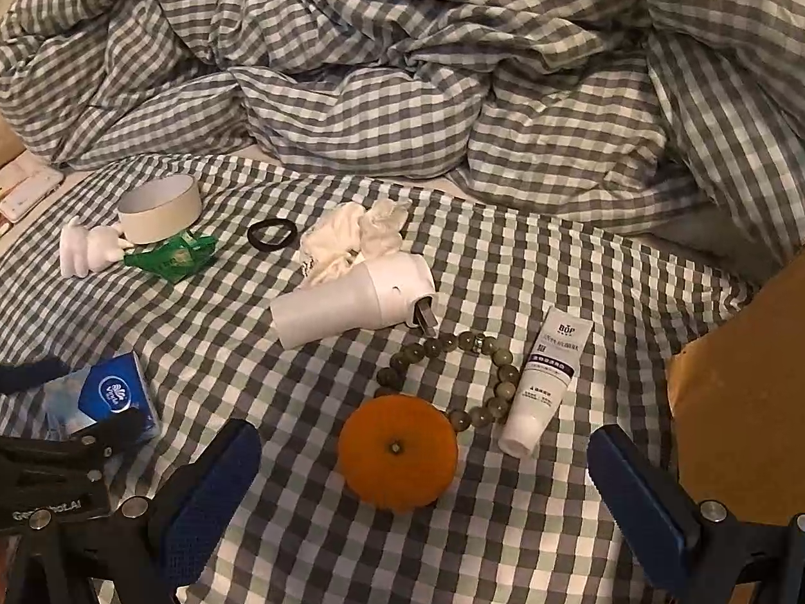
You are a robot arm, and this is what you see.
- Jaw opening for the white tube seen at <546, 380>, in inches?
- About 1.1 inches across.
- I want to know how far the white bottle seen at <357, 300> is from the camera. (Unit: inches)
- About 9.1 inches from the camera.
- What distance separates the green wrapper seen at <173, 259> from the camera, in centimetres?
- Approximately 23.8 centimetres.
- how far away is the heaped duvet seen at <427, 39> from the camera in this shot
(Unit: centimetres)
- It's about 27.3 centimetres away.
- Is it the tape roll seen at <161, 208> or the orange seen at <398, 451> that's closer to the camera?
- The orange, it seems.
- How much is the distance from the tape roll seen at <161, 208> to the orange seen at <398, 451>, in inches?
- Close to 10.9 inches.
